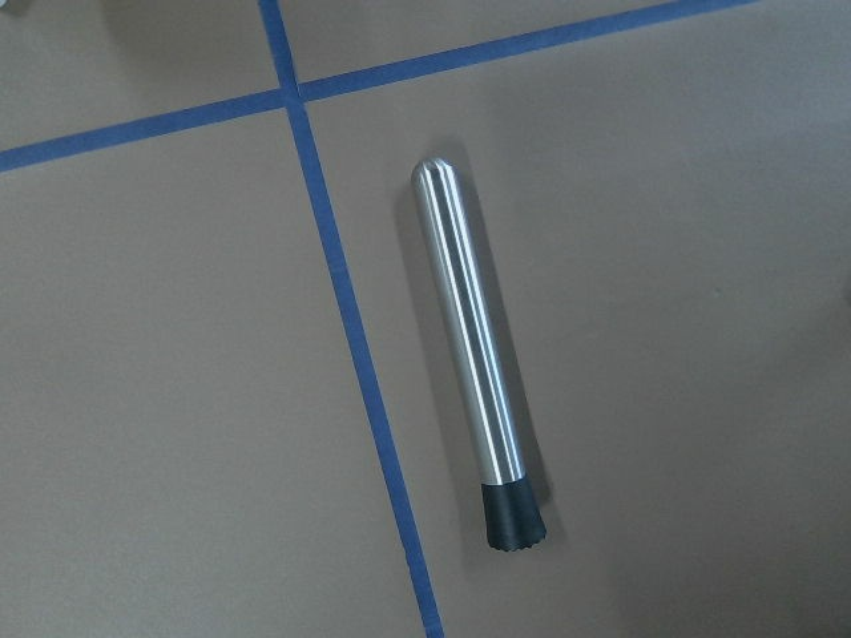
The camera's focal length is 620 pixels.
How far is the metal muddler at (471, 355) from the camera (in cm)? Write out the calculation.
Physical span: about 20.7 cm
Edge pixels: (423, 161), (520, 548)
Span in pixels = sqrt((520 - 423)^2 + (548 - 161)^2) = 399 px
Distance from the camera = focal length * physical span / span in pixels = 620 * 20.7 / 399 = 32.2 cm
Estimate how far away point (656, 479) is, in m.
0.357
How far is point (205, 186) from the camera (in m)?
0.319
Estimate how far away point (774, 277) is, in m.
0.359
